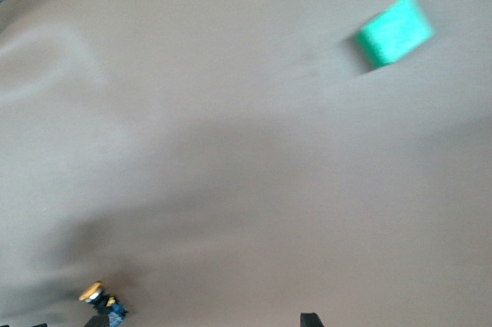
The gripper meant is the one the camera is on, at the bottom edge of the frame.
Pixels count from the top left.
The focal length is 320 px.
> Should the jaws be shifted right to match up with the green cube?
Yes.
> how far do the fingers have to go forward to get to the green cube
197 millimeters.
> How far should the fingers shift up or down, in the wrist frame, to be in line with the green cube?
220 millimeters up.
